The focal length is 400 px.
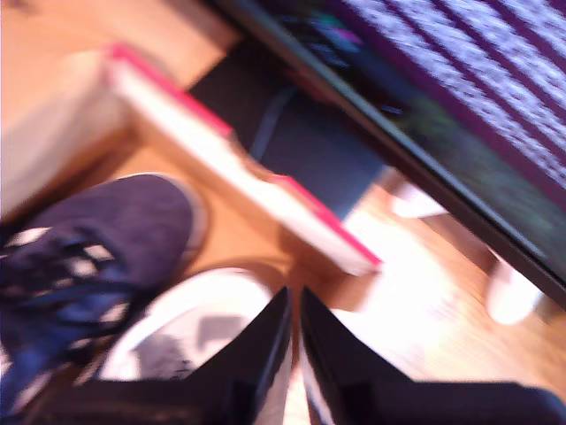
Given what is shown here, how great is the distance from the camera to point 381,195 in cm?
37.1

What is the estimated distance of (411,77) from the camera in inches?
8.01

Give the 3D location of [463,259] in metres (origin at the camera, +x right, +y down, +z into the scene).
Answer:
(0.167, 0.045, 0.384)

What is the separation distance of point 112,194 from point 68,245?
0.136 ft

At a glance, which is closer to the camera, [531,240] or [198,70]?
[531,240]

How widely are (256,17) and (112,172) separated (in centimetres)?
17.0

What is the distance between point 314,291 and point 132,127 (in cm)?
19.2

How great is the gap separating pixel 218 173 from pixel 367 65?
11.6cm

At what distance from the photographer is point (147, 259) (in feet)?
0.861

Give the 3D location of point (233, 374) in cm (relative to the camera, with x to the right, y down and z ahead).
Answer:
(-1.1, 3.2, 7.9)

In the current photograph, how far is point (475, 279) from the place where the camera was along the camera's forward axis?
1.253ft

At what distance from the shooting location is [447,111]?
0.678 feet

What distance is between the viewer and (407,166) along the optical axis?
24.9 cm

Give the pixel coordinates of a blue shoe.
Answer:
(83, 239)

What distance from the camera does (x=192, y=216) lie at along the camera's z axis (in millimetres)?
297

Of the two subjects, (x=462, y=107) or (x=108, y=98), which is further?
(x=108, y=98)

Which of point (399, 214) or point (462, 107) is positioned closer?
point (462, 107)

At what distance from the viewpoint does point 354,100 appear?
0.236m
